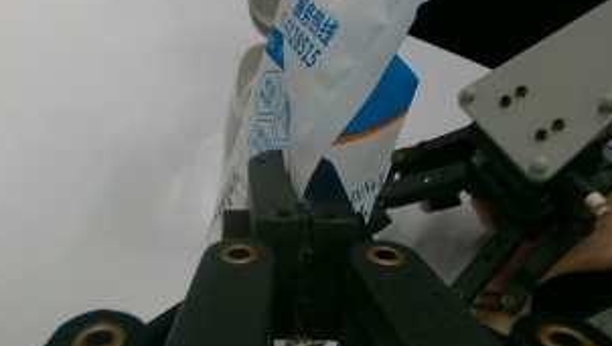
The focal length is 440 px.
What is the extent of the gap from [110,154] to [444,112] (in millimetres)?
300

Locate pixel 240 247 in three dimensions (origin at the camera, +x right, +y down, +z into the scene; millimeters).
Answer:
(-12, 14, 80)

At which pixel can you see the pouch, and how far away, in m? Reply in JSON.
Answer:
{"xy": [339, 47], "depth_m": 0.096}

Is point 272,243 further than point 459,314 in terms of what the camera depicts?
Yes

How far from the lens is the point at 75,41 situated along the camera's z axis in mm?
375

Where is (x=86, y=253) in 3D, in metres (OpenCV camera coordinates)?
(-0.135, 0.050, 0.254)

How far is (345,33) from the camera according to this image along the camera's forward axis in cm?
9.5

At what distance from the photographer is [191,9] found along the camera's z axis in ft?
1.455

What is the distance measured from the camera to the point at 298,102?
10.3 centimetres

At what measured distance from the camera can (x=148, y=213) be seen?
0.283m

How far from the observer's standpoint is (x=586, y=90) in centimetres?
18.7

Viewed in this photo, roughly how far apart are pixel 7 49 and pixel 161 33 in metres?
0.133

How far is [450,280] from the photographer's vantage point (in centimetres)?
30.8

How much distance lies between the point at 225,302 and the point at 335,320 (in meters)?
0.032

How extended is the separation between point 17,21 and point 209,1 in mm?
186

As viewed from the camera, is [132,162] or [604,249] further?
[132,162]

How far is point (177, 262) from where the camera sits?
266 mm
